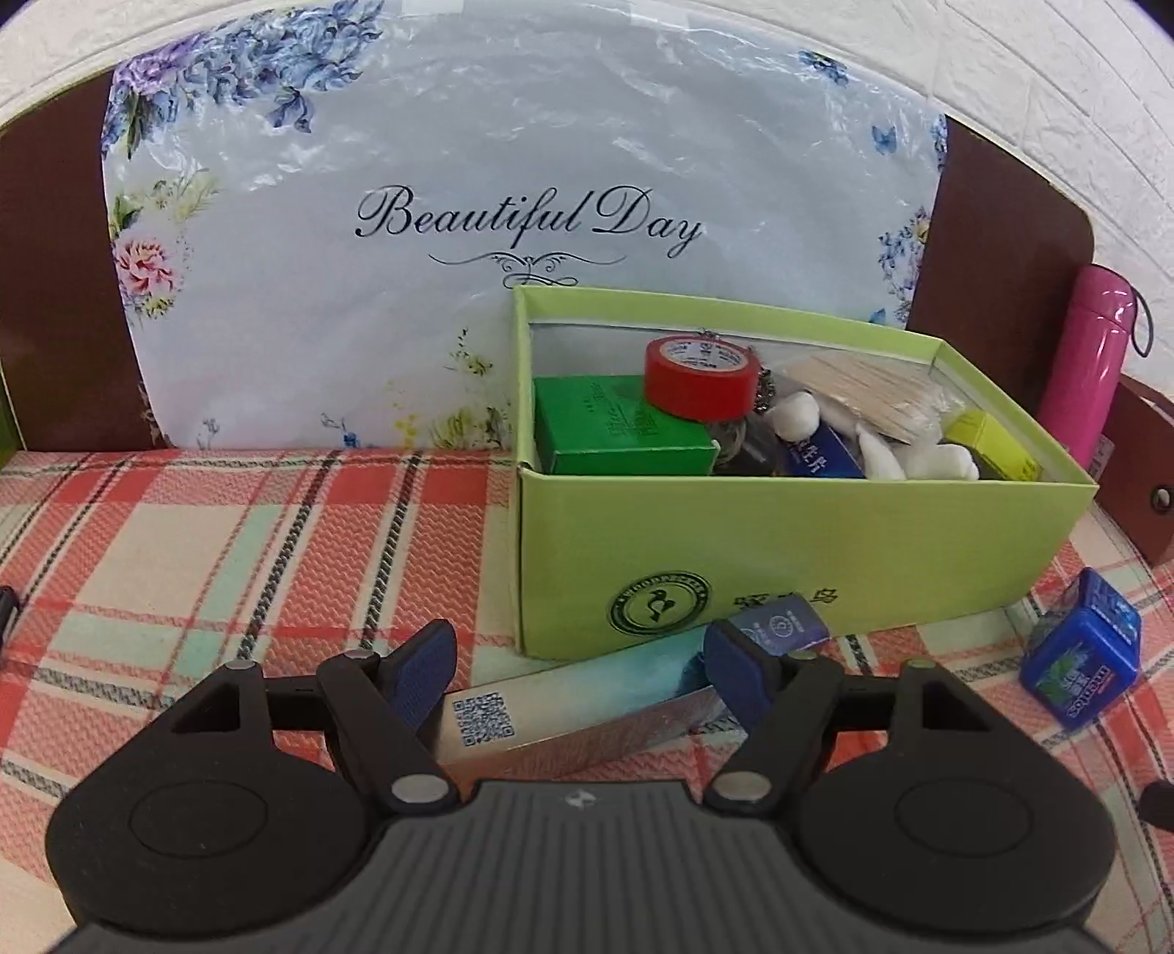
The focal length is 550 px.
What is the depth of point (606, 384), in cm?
22.8
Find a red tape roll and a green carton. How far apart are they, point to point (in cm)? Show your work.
Red tape roll: pixel (699, 376), depth ≈ 19.7 cm
Green carton: pixel (617, 430), depth ≈ 20.0 cm
Offset across the image ≈ 3.7 cm
Depth offset = 20.0 − 19.7 = 0.3 cm
Distance = √(offset across the image² + depth offset²) = √(3.7² + 0.3²) = 3.7 cm
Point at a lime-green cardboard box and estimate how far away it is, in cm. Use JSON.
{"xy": [771, 558], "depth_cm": 17.2}
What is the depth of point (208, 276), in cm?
22.7
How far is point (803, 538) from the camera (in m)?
0.17
